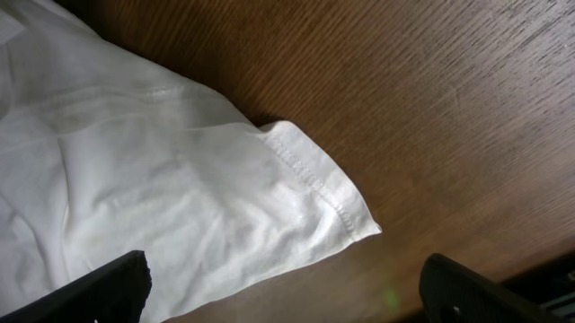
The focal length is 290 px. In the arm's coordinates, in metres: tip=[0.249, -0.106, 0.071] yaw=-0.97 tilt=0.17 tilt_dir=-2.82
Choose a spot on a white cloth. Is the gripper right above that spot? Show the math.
White cloth: pixel (142, 170)
Where the gripper would land: (292, 140)
Gap right in the image ~ -0.093 m
Gap up in the image ~ -0.025 m
Image right, in the arm's axes = (cos(yaw), sin(yaw)) = (cos(-0.97), sin(-0.97)) = (0.565, -0.825)
Image up, in the arm's axes = (-sin(yaw), cos(yaw)) = (0.825, 0.565)
Move = gap right * image right + gap up * image up = -0.093 * (0.565, -0.825) + (-0.025) * (0.825, 0.565) = (-0.073, 0.063) m
Target = tip + move = (0.249, -0.106) + (-0.073, 0.063) = (0.176, -0.043) m
Distance to move = sqrt((-0.073)**2 + 0.063**2) = 0.096 m
Lined up (within 0.02 m)? 0.096 >= 0.02, so no
